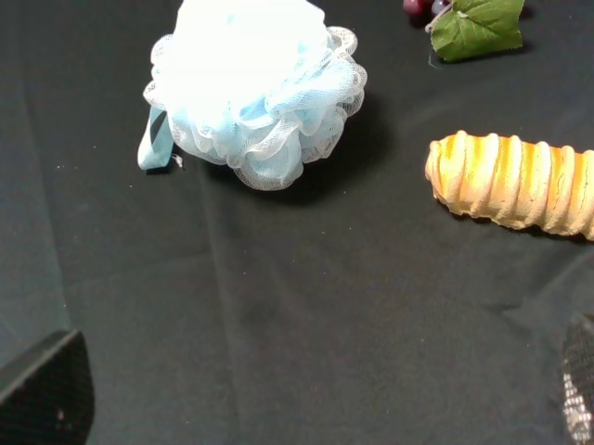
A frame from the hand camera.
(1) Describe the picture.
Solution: A pale blue and white mesh puff, a ridged yellow-orange pastry-like object, and a green leaf with dark red grape-like fruit lie on a black cloth, with dark gripper fingers at the lower corners.
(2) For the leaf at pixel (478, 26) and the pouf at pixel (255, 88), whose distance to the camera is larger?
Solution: the leaf
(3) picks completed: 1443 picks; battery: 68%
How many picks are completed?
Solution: 1443 picks
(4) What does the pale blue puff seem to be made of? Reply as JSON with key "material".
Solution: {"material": "mesh netting"}
